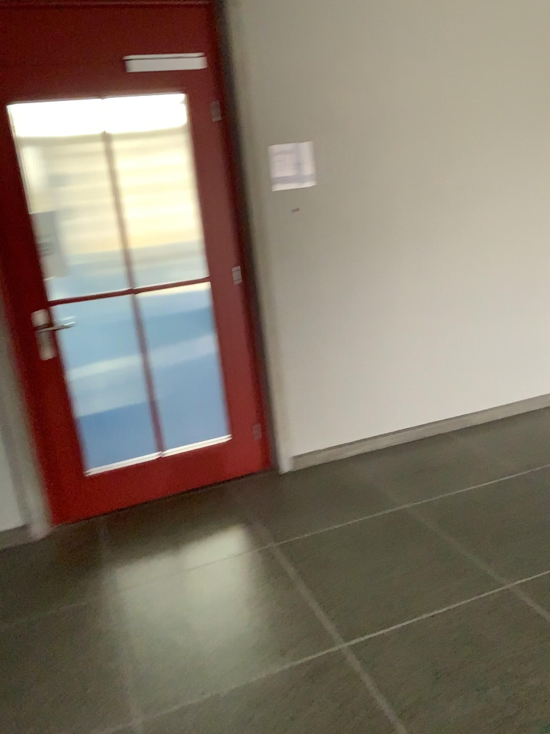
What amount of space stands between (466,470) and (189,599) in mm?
1592

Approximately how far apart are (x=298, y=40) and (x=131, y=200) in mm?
1115

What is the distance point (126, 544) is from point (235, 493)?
2.06 ft

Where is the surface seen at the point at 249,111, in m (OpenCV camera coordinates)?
(-0.12, -1.20, 2.95)

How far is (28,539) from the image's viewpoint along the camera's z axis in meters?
2.94

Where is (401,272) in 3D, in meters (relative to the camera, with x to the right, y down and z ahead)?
(0.71, -0.48, 3.41)

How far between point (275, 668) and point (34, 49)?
2632mm

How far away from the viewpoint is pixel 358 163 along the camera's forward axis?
10.5ft

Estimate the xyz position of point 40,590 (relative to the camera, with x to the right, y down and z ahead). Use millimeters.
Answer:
(-961, 952, 2506)

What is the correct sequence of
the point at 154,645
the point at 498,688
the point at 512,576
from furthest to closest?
the point at 512,576
the point at 154,645
the point at 498,688

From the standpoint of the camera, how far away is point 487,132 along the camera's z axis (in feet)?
11.2

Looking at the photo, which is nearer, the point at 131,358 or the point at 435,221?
the point at 131,358

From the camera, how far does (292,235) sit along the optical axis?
3139 mm

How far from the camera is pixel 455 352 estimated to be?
364 centimetres

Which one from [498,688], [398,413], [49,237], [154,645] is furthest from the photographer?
[398,413]

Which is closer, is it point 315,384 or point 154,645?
point 154,645

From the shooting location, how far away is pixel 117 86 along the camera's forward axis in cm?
275

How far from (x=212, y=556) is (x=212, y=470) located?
71 cm

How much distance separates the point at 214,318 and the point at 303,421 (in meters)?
0.76

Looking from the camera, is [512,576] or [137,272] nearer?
[512,576]

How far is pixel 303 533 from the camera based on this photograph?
273cm

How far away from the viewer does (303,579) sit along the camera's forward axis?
2.40 metres

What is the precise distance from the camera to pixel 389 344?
137 inches
